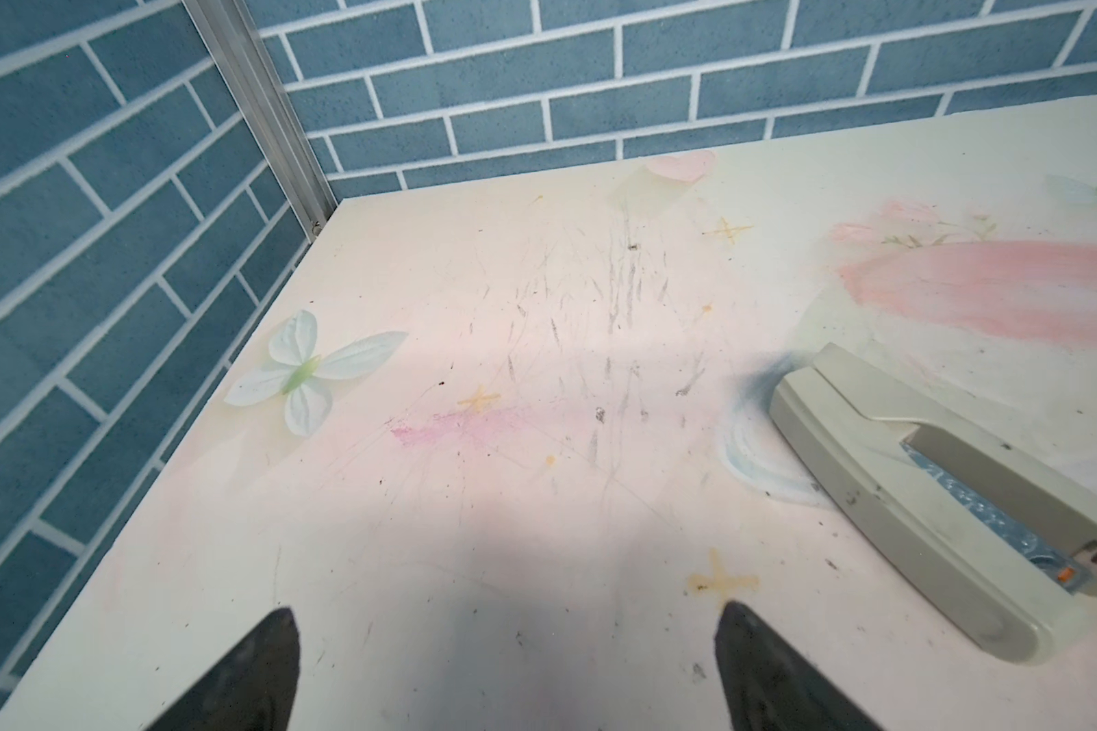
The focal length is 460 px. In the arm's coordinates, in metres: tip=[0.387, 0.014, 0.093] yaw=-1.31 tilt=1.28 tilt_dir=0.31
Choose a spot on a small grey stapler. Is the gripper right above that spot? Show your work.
Small grey stapler: at (888, 461)
Where the gripper would land: (542, 722)
Error right in the picture ≈ 0.127 m
Error up in the picture ≈ 0.058 m
Picture right, in the arm's axes = (cos(yaw), sin(yaw)) = (cos(-1.31), sin(-1.31)) = (0.258, -0.966)
Picture up, in the arm's axes = (-sin(yaw), cos(yaw)) = (0.966, 0.258)
Move = error right × picture right + error up × picture up = 0.127 × (0.258, -0.966) + 0.058 × (0.966, 0.258) = (0.089, -0.108) m
Goal = tip + move = (0.387, 0.014) + (0.089, -0.108) = (0.476, -0.094) m
Length of the move = √(0.089² + (-0.108)²) = 0.140 m
Lined up (within 0.02 m)? 0.140 ≥ 0.02, so no
